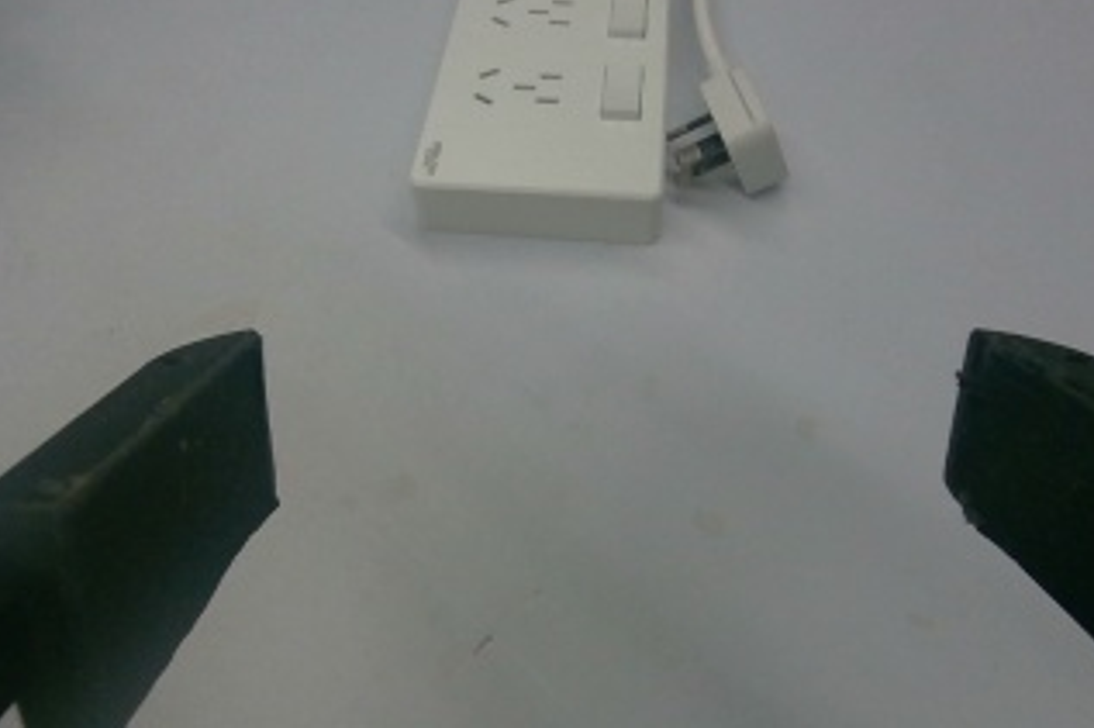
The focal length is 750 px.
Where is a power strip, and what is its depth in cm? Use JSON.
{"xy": [540, 153], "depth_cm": 25.7}
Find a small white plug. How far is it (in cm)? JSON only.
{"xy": [729, 136], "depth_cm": 24.8}
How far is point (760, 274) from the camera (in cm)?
25.4
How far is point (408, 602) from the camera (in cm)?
20.3
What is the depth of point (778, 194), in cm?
27.2
